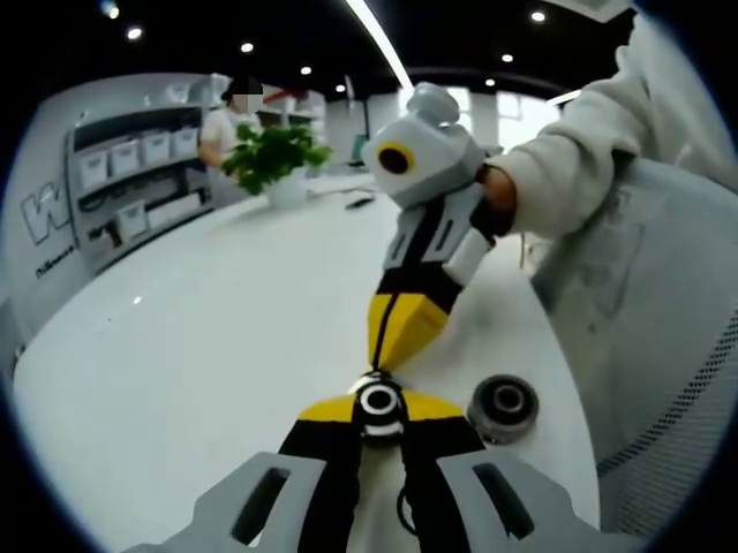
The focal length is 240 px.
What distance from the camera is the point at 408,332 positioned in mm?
133

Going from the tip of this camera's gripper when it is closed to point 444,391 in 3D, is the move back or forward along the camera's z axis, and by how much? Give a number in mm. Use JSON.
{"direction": "forward", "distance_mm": 29}

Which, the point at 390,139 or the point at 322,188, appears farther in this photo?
the point at 322,188

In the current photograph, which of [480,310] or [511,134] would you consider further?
[511,134]

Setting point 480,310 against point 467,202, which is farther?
point 480,310

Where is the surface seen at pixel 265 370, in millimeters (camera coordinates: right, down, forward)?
(-84, 66, 165)

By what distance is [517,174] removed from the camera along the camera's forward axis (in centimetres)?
16.5

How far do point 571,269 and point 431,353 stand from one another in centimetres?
19.0

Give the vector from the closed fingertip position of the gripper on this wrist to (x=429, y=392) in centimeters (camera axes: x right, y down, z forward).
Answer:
(3.1, 1.2, 3.0)

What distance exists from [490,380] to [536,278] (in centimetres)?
19.3

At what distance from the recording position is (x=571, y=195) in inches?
6.51

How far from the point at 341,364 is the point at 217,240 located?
53.1cm

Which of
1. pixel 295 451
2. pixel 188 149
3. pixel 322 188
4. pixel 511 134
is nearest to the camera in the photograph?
pixel 295 451

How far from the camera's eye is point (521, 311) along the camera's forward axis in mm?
208

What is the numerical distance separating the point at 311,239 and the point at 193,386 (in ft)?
1.09

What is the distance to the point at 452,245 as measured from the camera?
136 mm

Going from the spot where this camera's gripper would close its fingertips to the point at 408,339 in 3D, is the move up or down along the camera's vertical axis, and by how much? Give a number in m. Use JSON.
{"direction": "up", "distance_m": 0.027}

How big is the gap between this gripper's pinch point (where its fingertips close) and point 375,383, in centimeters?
0.9

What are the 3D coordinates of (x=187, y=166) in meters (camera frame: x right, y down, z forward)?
(-2.081, -1.294, 1.883)

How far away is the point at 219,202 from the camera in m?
1.82

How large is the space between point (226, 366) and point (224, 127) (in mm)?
1518

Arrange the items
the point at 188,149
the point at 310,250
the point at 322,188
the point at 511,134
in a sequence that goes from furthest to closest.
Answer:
the point at 511,134, the point at 188,149, the point at 322,188, the point at 310,250

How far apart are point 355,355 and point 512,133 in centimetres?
563.8

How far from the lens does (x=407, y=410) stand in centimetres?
9.4

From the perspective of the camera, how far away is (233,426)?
0.391 ft

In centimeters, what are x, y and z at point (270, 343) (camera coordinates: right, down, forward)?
(-9.0, 5.2, 19.2)

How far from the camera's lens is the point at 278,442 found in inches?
4.48
